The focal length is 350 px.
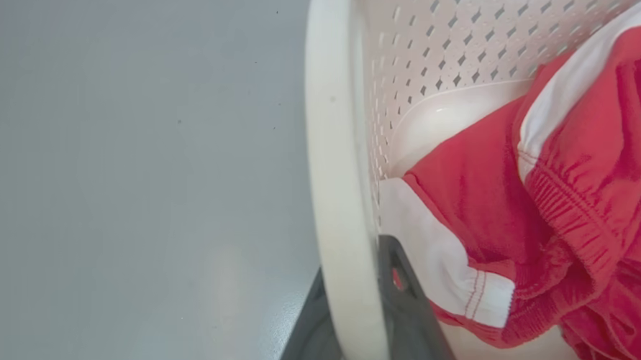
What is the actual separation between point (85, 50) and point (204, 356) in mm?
382

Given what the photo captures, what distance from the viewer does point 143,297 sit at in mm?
392

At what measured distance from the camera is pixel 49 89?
45.0cm

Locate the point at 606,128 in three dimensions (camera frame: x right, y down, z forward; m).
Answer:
(0.116, -0.022, 0.128)

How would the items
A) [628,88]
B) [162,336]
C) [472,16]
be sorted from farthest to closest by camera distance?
[162,336] → [472,16] → [628,88]

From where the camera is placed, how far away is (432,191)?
0.170 metres

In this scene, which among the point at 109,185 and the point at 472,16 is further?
the point at 109,185

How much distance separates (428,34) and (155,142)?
1.145 ft

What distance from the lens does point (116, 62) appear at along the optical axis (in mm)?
448

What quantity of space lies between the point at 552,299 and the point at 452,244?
0.054 metres

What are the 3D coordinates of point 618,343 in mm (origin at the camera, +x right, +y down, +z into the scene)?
(139, 77, 141)

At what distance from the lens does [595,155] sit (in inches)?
4.97

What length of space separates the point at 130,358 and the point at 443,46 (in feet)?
1.375

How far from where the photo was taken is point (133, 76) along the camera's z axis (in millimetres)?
442

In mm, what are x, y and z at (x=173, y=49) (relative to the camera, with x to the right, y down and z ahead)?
(-171, -155, 444)

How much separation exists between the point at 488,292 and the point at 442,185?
0.057 m

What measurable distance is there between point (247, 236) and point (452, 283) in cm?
28.5

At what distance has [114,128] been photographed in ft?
1.412

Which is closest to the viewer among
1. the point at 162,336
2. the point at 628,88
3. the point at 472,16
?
the point at 628,88

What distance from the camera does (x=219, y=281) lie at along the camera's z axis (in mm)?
387

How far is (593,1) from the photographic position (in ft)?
0.517

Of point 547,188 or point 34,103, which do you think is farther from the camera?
point 34,103

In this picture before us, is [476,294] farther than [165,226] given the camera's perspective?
No
